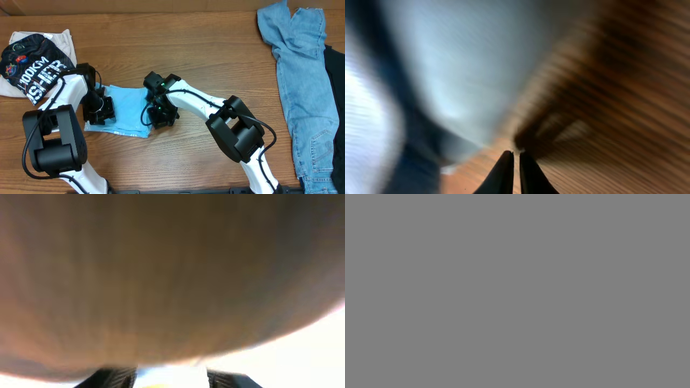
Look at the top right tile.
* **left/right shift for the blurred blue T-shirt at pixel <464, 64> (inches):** 0.9 to the left
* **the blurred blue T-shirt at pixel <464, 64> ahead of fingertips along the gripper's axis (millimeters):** 7
